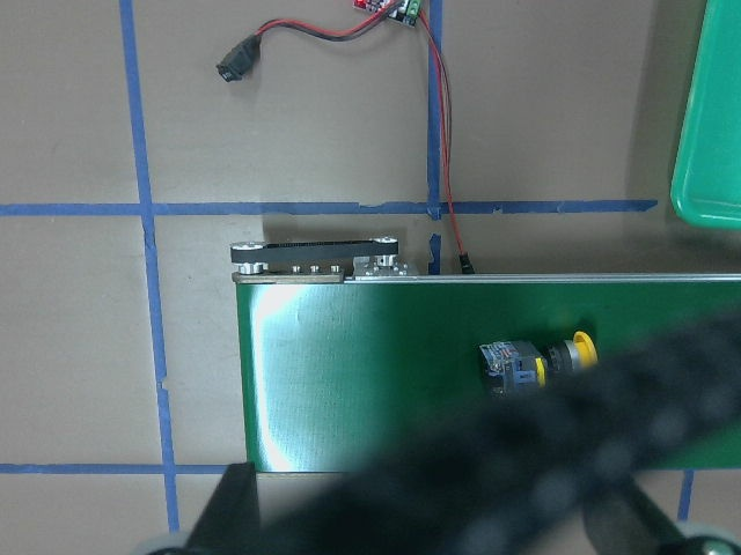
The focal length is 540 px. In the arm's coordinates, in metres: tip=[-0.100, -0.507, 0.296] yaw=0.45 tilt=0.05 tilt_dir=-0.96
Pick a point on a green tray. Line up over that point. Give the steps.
Green tray: at (706, 184)
Spot straight below the gripper: (415, 471)
Offset right in the picture ≈ 0.263 m
Offset up in the picture ≈ 0.083 m
Picture right, in the arm's axes = (cos(yaw), sin(yaw)) = (cos(0.45), sin(0.45)) = (0.900, 0.435)
Picture up, in the arm's axes = (-sin(yaw), cos(yaw)) = (-0.435, 0.900)
Move = offset right × picture right + offset up × picture up = 0.263 × (0.900, 0.435) + 0.083 × (-0.435, 0.900) = (0.201, 0.189) m
New position = tip + move = (-0.100, -0.507) + (0.201, 0.189) = (0.101, -0.318) m
Distance to move = √(0.201² + 0.189²) = 0.276 m
Lined up before moving (within 0.02 m)? 0.276 ≥ 0.02, so no
